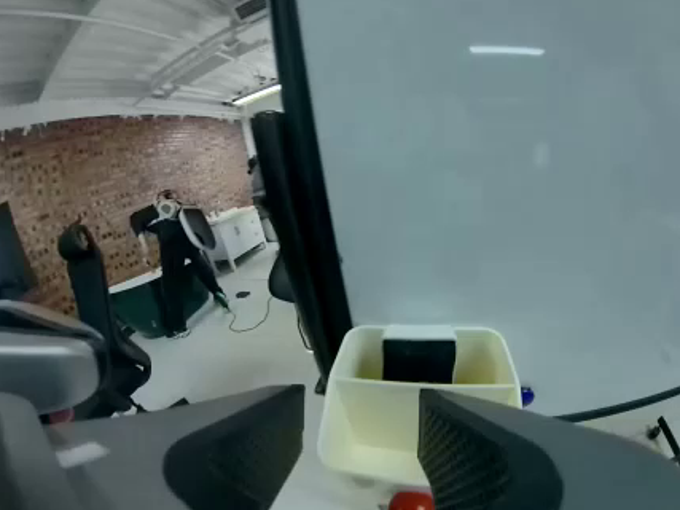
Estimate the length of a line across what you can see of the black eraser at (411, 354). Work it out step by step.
Actual size: about 5.7 cm
Endpoints: (382, 354), (456, 354)
Size in pixels = 456 - 382 = 74 px
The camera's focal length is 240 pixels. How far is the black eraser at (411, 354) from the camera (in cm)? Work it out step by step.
Distance from the camera = focal length * actual size / size in pixels = 240 * 5.7 / 74 = 18.5 cm
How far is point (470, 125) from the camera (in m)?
0.121
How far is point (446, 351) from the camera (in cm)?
17.3
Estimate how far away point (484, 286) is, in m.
0.166
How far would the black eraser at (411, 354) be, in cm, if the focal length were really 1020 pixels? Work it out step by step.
Distance from the camera = focal length * actual size / size in pixels = 1020 * 5.7 / 74 = 78.6 cm
